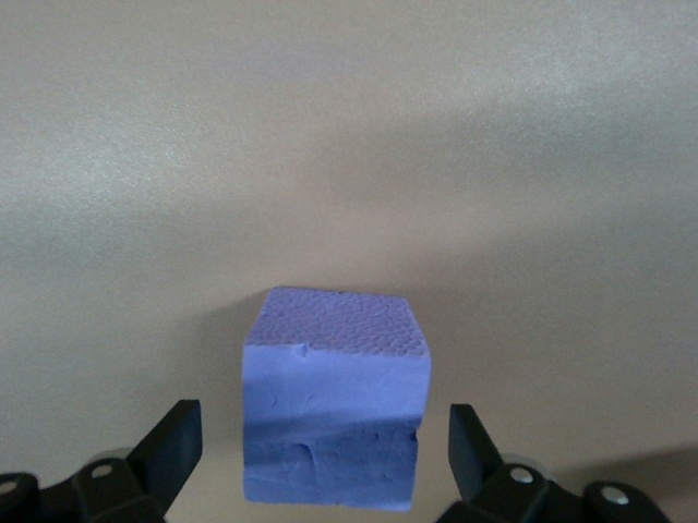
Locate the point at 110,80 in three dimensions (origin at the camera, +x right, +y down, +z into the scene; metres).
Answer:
(-0.094, -0.073, 0.163)

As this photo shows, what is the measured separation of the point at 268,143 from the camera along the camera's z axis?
17.0 cm

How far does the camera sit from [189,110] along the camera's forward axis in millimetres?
166

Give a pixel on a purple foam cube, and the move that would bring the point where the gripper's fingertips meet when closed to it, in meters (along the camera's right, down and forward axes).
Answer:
(336, 398), offset (0.005, -0.020, -0.030)

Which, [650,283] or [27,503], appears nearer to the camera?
[27,503]

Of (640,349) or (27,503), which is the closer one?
(27,503)

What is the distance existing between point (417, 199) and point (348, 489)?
113mm

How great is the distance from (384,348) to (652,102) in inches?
5.83

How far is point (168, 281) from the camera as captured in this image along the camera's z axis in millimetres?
183

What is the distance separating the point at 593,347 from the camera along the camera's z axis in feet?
0.640

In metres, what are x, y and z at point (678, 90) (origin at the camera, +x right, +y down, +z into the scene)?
(0.131, -0.070, 0.168)

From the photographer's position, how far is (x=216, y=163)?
17.2 centimetres

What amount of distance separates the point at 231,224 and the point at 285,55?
71mm

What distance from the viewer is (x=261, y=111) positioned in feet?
0.548

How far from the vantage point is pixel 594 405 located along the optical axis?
202mm

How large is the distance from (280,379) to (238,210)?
0.078 metres

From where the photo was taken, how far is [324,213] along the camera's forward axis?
17.7 centimetres

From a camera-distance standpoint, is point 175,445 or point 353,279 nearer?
point 175,445
